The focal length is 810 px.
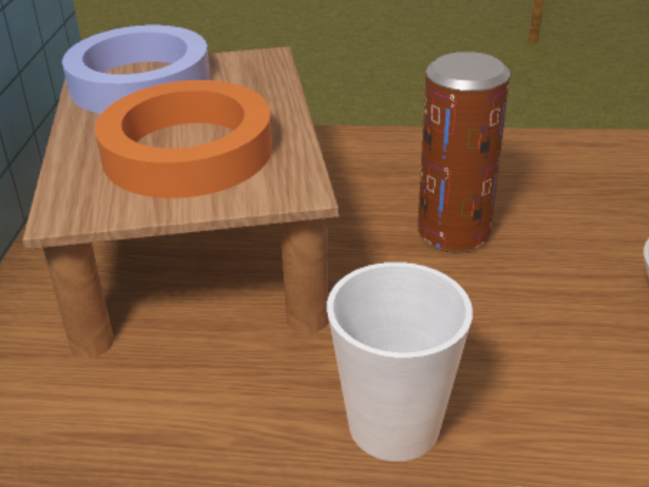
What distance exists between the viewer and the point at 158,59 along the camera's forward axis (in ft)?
2.046

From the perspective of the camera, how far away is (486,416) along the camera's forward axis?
1.533 ft

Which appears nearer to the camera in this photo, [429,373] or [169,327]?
[429,373]

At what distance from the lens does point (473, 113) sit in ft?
1.701

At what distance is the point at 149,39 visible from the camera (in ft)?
2.015

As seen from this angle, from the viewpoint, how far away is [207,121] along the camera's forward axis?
0.539m

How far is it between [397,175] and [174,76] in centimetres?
21.4

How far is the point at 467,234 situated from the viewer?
1.887ft

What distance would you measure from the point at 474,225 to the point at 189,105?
0.698 ft

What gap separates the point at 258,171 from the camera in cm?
48.9

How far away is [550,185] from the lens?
25.91 inches

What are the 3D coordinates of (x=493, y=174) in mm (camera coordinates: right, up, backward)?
(114, 47, -556)

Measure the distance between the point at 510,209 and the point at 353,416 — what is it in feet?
0.860

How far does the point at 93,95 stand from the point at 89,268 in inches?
5.50

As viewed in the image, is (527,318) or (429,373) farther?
(527,318)

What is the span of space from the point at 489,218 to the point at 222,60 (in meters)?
0.234

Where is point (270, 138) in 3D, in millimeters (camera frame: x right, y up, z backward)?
(-33, 65, -498)

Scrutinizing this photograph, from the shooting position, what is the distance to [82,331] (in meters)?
0.494

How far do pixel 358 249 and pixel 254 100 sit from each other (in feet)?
0.470

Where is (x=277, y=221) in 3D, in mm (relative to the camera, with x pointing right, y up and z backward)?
(-27, 13, -457)
